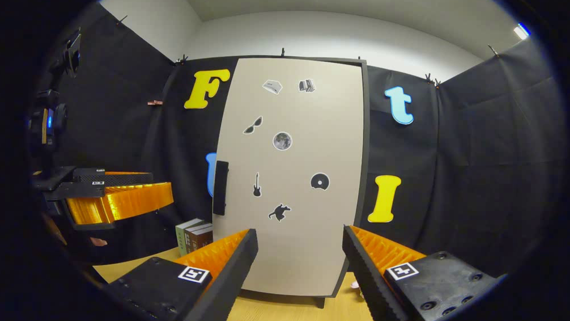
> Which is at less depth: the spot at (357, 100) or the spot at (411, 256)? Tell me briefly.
The spot at (411, 256) is closer.
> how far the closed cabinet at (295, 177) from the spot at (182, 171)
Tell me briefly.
~84 cm
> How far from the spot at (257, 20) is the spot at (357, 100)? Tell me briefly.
Around 144 cm, point to point.
